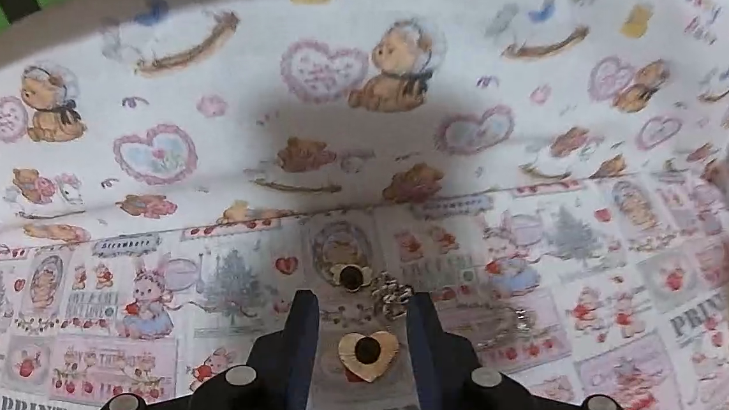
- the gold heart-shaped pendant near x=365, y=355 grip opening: 2.3 cm.
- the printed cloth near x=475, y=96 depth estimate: 14.5 cm.
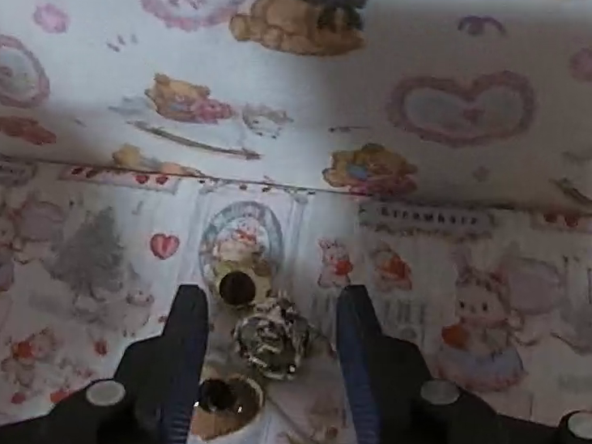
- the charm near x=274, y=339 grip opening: 2.1 cm.
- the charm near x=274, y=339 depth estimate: 13.8 cm.
